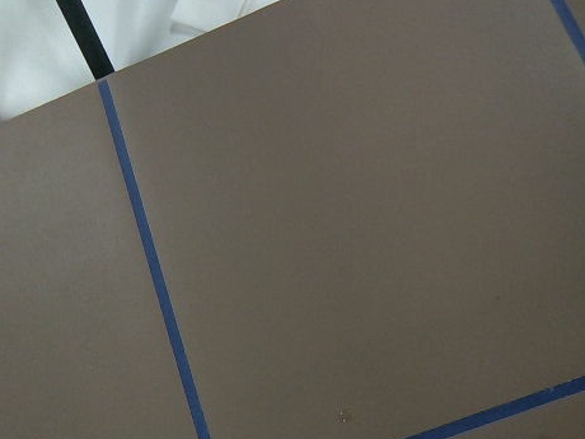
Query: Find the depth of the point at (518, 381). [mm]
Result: I'd say 430 millimetres.
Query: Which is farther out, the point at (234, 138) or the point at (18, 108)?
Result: The point at (18, 108), I'd say.
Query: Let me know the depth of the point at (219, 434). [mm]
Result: Maybe 479 millimetres.
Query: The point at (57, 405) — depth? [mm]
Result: Close to 519 millimetres.
